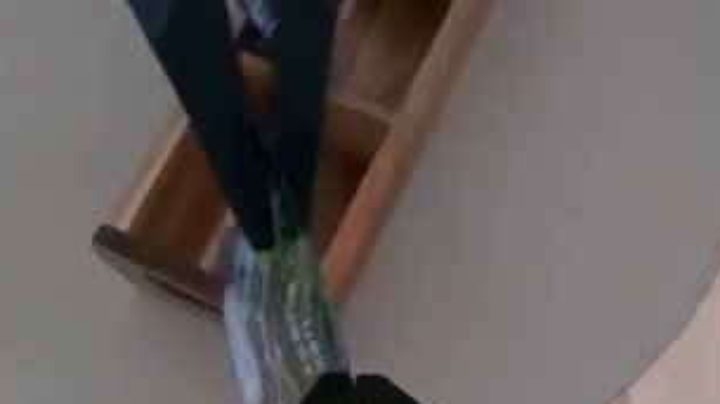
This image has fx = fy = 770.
1. How far into the scene is the surface at (496, 263), counting from the camera? Tell me briefly.
Looks like 29.3 centimeters.
2. Tell me how far into the scene the surface at (688, 253) sits, measured from the camera. Tell me briefly.
Approximately 29.4 centimeters.
3. From this vantage point, how far off is the surface at (296, 98)? Tell me briefly.
About 12.4 centimeters from the camera.
4. How far from the camera would you say the surface at (541, 310) is? Tell me briefly.
Around 28.6 centimeters.
